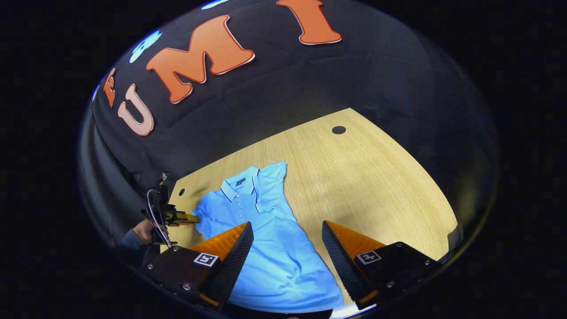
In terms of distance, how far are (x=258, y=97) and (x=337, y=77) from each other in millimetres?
312

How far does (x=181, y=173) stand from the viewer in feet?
2.20

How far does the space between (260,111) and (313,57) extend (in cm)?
30.5

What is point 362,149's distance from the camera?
0.38 meters

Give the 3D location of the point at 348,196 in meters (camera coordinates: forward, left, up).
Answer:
(0.301, -0.152, -0.087)

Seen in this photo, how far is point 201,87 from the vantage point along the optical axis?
36.0 centimetres

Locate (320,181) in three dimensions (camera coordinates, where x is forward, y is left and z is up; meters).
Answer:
(0.362, -0.094, -0.055)

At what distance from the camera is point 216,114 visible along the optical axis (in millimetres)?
467

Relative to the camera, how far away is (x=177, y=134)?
0.48 m

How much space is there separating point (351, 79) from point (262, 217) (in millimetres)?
630

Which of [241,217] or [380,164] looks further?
[241,217]

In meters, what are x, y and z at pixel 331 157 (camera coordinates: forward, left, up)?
(0.408, -0.140, 0.022)

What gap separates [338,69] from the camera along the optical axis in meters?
0.38

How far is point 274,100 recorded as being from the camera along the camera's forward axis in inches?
18.60

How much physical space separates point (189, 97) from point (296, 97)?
0.40m

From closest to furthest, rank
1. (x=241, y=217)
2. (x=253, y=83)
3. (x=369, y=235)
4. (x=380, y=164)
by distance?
(x=369, y=235), (x=380, y=164), (x=241, y=217), (x=253, y=83)

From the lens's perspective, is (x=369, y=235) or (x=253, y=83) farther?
(x=253, y=83)

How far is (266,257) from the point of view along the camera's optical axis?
257mm

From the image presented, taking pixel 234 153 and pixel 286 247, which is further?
pixel 234 153

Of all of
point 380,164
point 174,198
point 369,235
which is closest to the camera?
point 369,235

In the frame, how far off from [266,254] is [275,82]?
0.57 metres

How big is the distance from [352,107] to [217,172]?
696 millimetres

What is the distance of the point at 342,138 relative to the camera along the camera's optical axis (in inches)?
17.52
